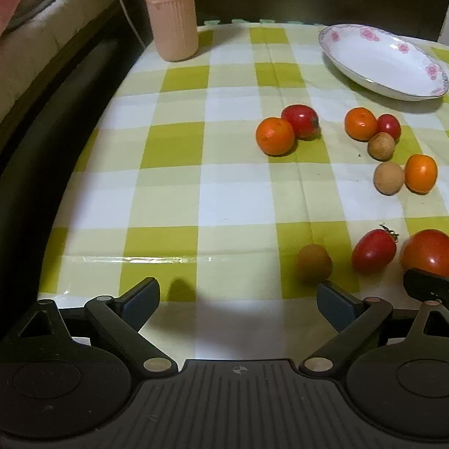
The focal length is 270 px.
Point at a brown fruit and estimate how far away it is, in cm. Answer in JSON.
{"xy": [313, 263], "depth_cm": 15.9}
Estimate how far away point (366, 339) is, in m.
0.07
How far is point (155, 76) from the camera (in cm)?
29.0
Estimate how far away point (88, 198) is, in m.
0.21
